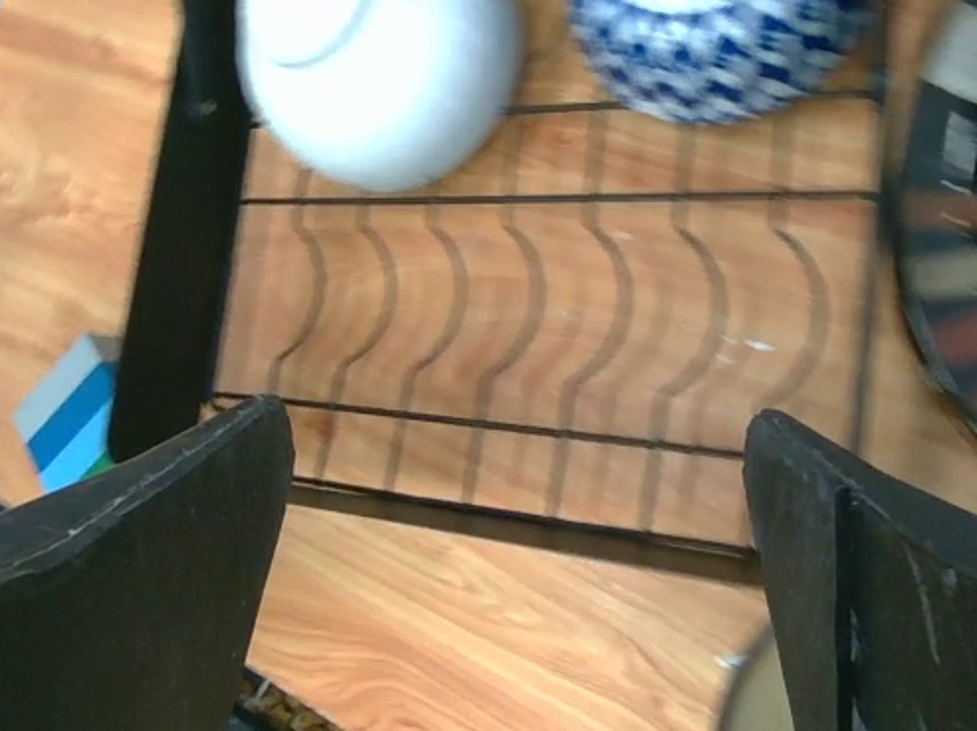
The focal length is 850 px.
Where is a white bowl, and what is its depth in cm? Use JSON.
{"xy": [379, 22], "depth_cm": 30.5}
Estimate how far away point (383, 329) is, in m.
0.367
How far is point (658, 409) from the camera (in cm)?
32.7
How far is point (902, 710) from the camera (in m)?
0.081
